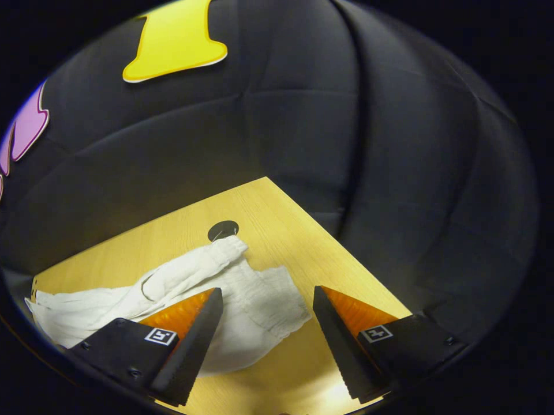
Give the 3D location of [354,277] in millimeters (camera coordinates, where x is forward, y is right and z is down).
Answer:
(179, 88, 87)

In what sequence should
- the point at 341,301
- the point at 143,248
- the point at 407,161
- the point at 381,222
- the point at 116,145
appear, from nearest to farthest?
the point at 341,301, the point at 116,145, the point at 143,248, the point at 407,161, the point at 381,222

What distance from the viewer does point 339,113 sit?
358 mm

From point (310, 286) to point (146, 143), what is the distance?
330 mm

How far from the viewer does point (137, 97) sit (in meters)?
0.163

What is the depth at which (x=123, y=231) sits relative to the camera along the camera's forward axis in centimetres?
30.3

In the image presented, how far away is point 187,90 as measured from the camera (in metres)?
0.201

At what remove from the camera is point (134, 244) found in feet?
0.887

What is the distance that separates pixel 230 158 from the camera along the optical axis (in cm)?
33.2

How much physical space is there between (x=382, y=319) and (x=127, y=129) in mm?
381

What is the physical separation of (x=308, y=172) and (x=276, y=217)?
204 millimetres

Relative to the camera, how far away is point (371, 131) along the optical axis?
0.367 metres

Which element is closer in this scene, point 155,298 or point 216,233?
point 155,298

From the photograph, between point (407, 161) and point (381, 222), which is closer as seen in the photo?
point (407, 161)

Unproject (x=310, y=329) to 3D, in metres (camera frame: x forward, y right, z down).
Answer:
(0.139, 0.035, 0.132)

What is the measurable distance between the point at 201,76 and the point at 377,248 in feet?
1.976

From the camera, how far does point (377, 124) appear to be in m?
0.349

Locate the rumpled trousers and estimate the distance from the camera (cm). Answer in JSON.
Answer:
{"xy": [236, 300], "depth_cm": 16.4}
